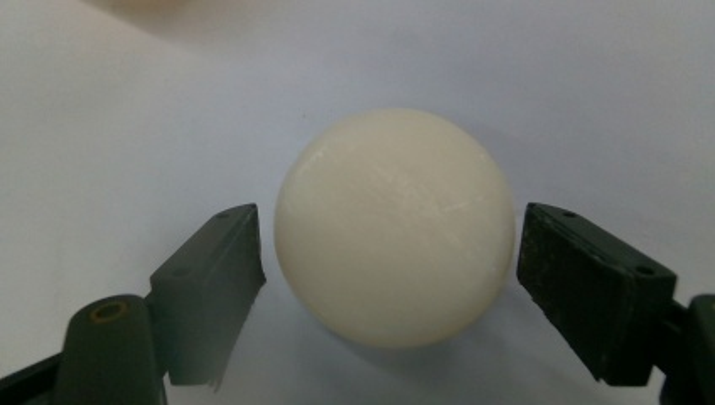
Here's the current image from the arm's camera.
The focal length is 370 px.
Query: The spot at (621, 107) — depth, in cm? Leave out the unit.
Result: 13.4
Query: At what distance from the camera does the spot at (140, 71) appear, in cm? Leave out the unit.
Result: 16.0
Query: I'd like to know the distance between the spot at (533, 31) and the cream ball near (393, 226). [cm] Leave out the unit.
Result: 11.7
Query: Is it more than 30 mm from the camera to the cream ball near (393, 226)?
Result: Yes
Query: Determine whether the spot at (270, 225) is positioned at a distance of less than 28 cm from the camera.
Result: Yes
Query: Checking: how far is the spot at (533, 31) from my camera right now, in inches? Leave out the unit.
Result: 5.7
